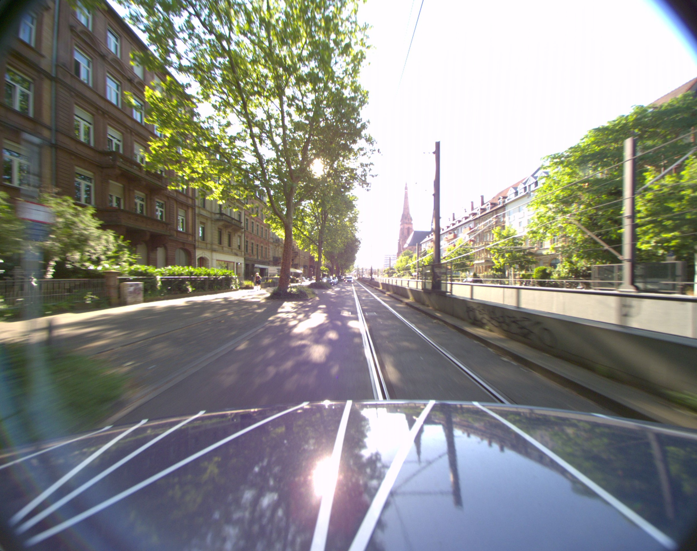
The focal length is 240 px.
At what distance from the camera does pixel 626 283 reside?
32.9 ft

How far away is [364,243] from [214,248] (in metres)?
36.3

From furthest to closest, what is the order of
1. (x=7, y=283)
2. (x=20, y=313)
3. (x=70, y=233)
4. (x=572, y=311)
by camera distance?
1. (x=572, y=311)
2. (x=70, y=233)
3. (x=20, y=313)
4. (x=7, y=283)

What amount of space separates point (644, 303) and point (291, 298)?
16.3m

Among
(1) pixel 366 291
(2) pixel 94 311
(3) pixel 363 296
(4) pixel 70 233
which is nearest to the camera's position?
(4) pixel 70 233

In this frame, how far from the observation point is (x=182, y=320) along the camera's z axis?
28.1ft

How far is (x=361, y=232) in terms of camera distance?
62.6 meters

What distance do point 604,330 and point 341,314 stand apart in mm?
11761

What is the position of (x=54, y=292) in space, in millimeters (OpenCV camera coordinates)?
(-12595, 600, 10432)

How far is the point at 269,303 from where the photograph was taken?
554 inches

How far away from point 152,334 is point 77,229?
6.21 m

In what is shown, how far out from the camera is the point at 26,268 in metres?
2.61

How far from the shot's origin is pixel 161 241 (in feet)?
64.5

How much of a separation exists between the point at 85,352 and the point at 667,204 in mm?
28906

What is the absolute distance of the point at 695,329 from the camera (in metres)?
8.01

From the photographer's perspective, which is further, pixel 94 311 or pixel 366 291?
pixel 366 291

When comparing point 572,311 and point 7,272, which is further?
point 572,311

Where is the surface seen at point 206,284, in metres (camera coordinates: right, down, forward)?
(-10.24, 0.45, 17.50)

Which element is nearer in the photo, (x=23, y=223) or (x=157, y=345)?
(x=23, y=223)

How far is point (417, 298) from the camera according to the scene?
1237 cm

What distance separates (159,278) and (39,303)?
464 cm

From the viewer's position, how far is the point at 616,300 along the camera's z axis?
10.4 m

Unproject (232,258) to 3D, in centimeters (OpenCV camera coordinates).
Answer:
(-1588, -269, 3312)
